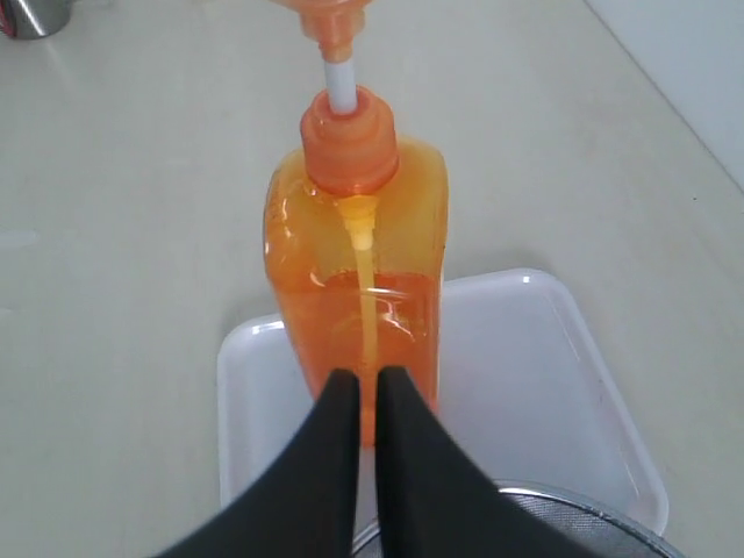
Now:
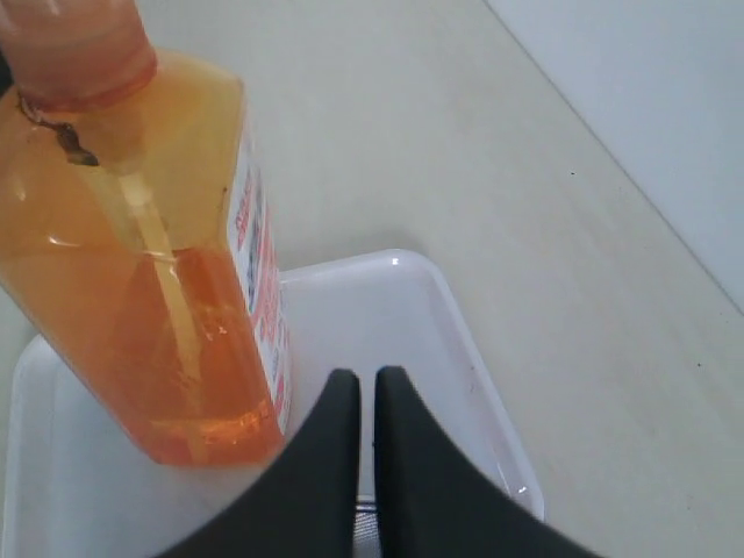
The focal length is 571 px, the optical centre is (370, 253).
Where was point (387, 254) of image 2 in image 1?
[518, 272]
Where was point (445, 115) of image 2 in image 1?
[570, 140]
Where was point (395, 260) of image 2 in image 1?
[526, 279]
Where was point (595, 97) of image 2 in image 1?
[723, 123]
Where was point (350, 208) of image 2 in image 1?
[482, 229]
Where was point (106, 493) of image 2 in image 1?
hidden
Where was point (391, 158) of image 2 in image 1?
[518, 182]
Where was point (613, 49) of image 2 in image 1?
[743, 80]
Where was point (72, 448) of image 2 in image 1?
[265, 425]
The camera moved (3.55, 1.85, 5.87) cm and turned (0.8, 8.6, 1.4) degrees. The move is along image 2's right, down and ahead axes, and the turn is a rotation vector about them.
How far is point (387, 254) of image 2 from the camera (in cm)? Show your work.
Same point in image 1: (518, 272)
Lens distortion: small
Corrected for the turn = (518, 272) rotated by (-0.8, -8.6, -1.4) degrees = (430, 277)
Shift in x = 430 - 387 = 43 px
Pixels from centre = 430 - 370 = 60 px
Depth = (focal length × move right - pixels from centre × move ahead) / shift = (571 × 3.55 - 60 × 5.87) / 43 = (2027.05 - 352.2) / 43 = 1674.85 / 43 = 38.9 cm
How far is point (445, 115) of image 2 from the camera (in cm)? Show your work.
Same point in image 1: (570, 140)
Lens distortion: small
Corrected for the turn = (570, 140) rotated by (-0.8, -8.6, -1.4) degrees = (475, 149)
Shift in y = 149 - 115 = 34 px
Pixels from centre = 149 - 253 = -104 px
Depth = (focal length × move down - pixels from centre × move ahead) / shift = (571 × 1.85 - (-104) × 5.87) / 34 = (1056.35 - (-610.48)) / 34 = 1666.83 / 34 = 49.0 cm
